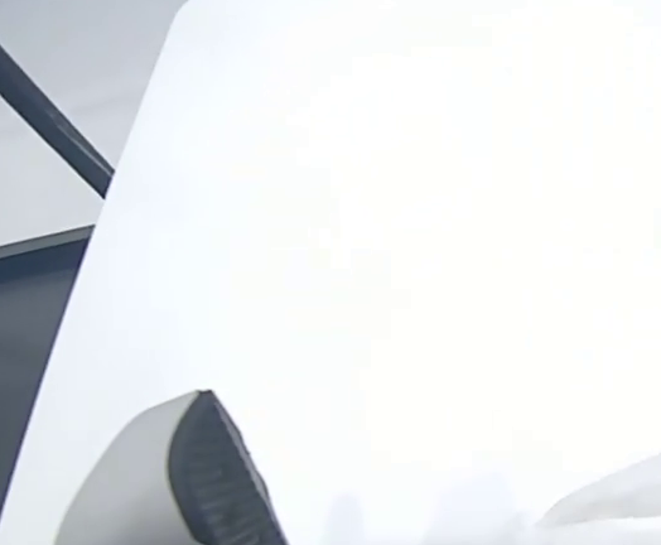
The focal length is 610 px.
**Question:** Which has the larger depth value, the surface at (283, 305) or the surface at (64, 154)?
**Answer:** surface at (64, 154)

**Question:** What margin of depth does the surface at (254, 279) have over the surface at (616, 303) in m? Roughly is fine. Digits only.
**Answer:** 0.07

**Question:** From this vantage point, how far off is the surface at (439, 97) in m? Roughly is fine. Digits only.
**Answer:** 0.31

**Question:** Distance of the surface at (308, 495) from camera < 0.14 m?
**Answer:** No.

**Question:** Find the distance between the surface at (625, 434) and the camera. Give it in m. Roughly is fine. Digits only.
**Answer:** 0.18

**Question:** Give an estimate of the distance between the surface at (625, 434) and the surface at (616, 303). Give it in m. Roughly is fine. Digits only.
**Answer:** 0.05

